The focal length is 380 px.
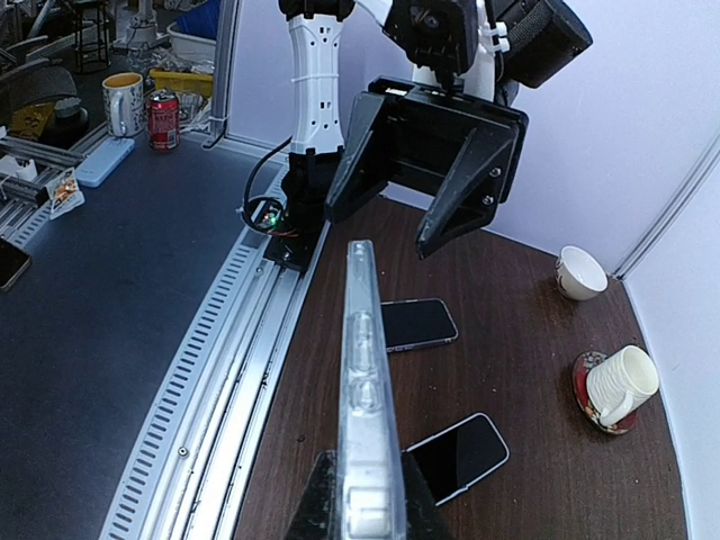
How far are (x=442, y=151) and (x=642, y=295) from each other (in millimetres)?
816

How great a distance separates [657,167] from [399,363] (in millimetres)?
693

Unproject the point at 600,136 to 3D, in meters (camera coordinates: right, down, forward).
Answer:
(0.463, -0.257, 0.627)

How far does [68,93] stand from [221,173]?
54.28 inches

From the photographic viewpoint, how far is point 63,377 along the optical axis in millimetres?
341

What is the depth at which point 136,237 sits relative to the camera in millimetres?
509

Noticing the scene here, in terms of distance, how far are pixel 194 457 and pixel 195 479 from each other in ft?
0.082

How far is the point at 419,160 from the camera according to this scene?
237 mm

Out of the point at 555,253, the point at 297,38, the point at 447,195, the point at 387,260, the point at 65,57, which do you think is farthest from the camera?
the point at 65,57

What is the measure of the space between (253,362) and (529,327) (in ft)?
1.448

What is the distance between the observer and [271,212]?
626mm

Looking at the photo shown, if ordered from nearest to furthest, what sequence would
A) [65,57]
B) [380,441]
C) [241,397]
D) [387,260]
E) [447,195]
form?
1. [380,441]
2. [447,195]
3. [241,397]
4. [387,260]
5. [65,57]

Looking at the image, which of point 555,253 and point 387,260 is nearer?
point 387,260

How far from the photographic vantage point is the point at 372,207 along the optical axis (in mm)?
706

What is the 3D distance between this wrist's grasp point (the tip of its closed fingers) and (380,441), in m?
0.038

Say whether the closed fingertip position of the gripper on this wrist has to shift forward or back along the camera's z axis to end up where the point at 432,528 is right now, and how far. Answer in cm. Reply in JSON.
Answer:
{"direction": "back", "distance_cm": 3.3}

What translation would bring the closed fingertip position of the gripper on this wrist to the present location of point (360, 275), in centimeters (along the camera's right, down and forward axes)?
(-0.3, -5.2, 4.1)

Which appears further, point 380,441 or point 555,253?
point 555,253

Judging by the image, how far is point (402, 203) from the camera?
0.742 m

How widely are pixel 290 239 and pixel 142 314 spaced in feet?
0.819

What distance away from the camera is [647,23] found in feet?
1.482

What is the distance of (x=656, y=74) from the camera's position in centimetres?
51.2

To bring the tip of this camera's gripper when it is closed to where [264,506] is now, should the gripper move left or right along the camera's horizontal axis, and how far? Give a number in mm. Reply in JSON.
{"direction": "left", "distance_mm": 104}

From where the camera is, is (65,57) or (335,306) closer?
(335,306)

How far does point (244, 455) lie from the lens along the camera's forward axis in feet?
1.179

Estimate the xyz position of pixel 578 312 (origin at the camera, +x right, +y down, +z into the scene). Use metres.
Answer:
(0.417, 0.088, 0.665)

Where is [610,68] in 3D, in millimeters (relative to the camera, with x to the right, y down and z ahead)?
(446, -362, 532)
